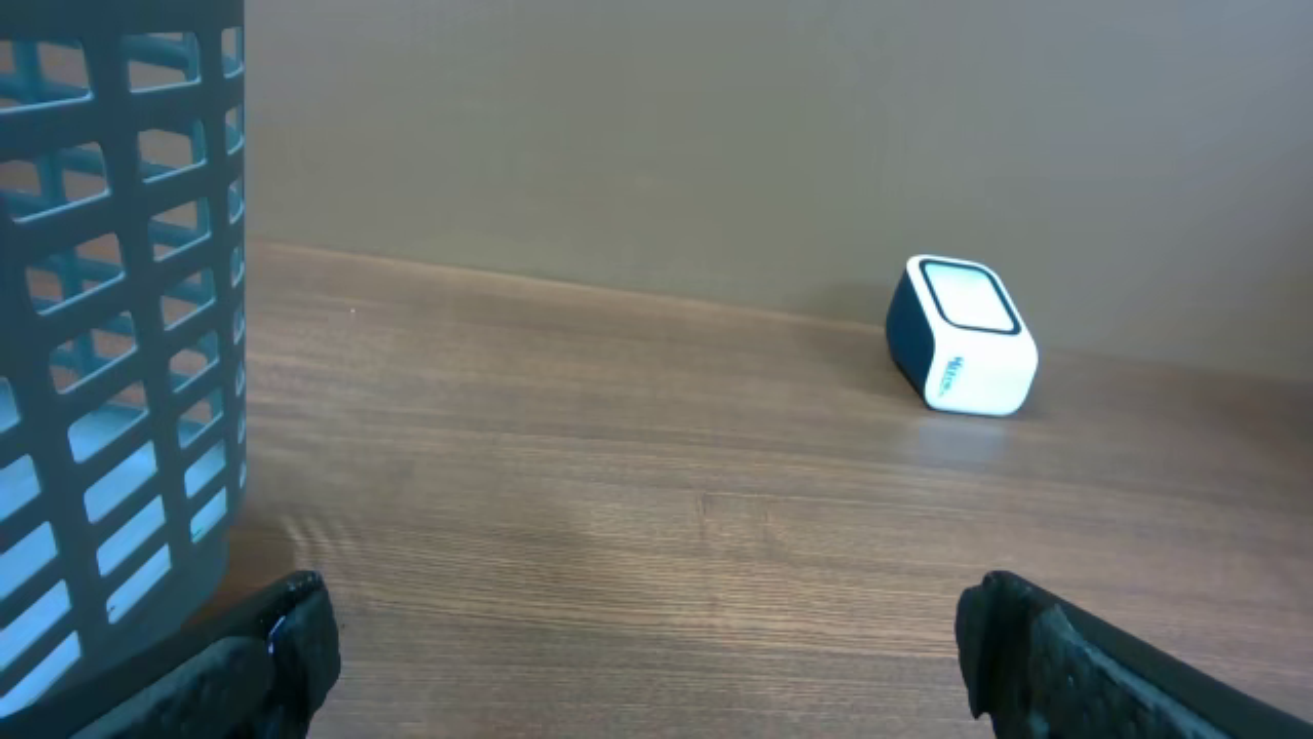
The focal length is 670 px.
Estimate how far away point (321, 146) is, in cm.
55.7
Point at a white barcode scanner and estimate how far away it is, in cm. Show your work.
Pixel: (965, 349)
Endpoints: (888, 327), (1034, 345)
Size in pixels = sqrt((1034 - 888)^2 + (345 - 327)^2) = 147 px
True size ≈ 11.6 cm
Depth = focal length * true size / size in pixels = 670 * 11.6 / 147 = 52.9 cm
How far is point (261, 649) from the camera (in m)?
0.079
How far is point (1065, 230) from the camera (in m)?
0.623
